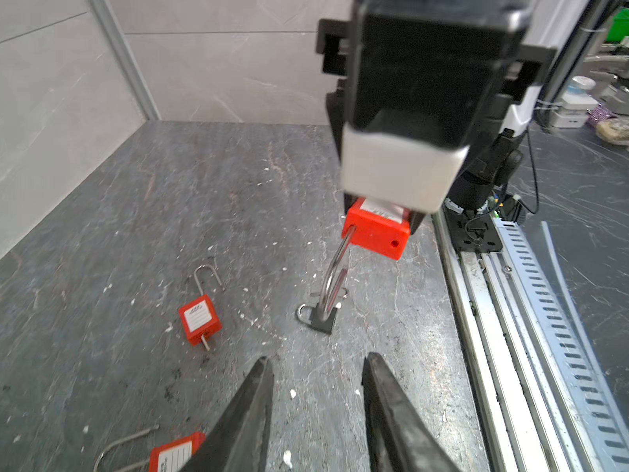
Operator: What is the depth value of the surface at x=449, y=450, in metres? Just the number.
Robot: 0.27
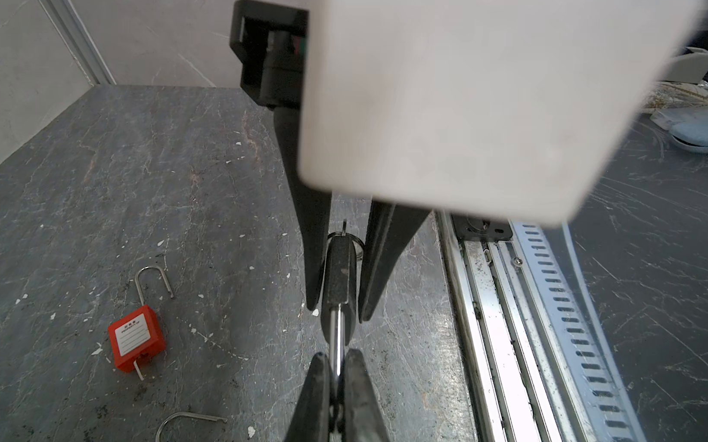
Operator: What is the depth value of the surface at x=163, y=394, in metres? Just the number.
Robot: 0.27
